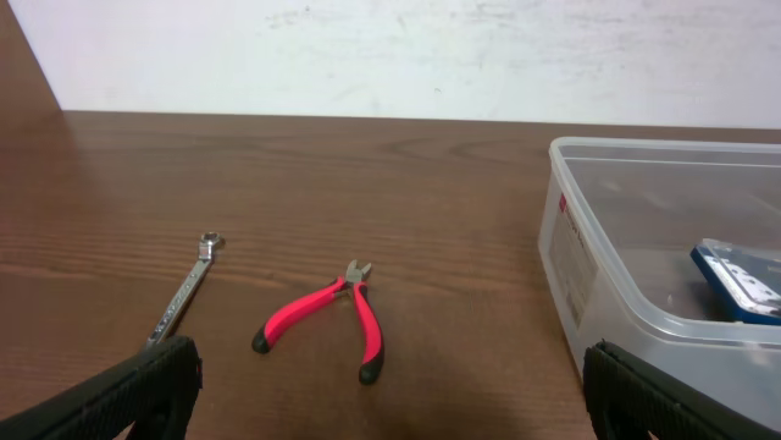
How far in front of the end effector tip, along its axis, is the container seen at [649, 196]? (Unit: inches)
9.0 inches

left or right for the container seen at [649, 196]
right

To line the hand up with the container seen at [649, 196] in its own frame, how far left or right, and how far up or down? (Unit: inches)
8.3 inches right; 2.0 inches down

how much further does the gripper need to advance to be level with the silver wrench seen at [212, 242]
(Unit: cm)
22.9 centimeters

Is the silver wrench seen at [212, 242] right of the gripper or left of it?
left

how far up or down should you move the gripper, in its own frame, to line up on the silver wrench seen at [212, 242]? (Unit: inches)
3.8 inches down

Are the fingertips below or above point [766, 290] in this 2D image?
below

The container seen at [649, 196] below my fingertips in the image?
no

